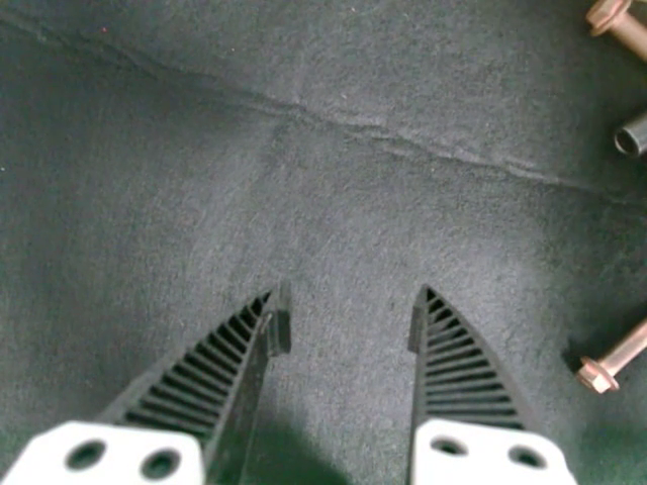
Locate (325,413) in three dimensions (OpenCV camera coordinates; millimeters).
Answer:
(5, 91, 236)

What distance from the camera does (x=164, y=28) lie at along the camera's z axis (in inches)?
8.61

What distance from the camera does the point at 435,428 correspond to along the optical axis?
0.078 m

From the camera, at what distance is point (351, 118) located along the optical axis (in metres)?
0.221

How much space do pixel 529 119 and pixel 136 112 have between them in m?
0.188

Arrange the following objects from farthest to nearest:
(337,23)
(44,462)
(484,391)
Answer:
1. (337,23)
2. (484,391)
3. (44,462)

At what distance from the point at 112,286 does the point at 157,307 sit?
2.5 centimetres

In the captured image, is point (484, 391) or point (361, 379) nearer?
point (484, 391)

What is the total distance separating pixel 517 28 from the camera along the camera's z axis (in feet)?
0.707

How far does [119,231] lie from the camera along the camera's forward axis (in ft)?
0.752

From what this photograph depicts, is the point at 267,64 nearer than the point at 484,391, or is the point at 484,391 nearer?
the point at 484,391

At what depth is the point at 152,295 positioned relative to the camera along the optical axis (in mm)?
232

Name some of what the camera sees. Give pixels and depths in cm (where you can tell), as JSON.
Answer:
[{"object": "sleeve", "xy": [633, 132], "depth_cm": 20.7}, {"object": "bolt", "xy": [610, 13]}]

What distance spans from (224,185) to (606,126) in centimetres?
18.5

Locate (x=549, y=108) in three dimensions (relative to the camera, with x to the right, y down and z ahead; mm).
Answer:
(111, -61, 219)

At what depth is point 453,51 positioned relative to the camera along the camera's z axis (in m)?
0.217

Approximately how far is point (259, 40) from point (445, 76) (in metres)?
0.090

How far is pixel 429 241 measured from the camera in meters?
0.226
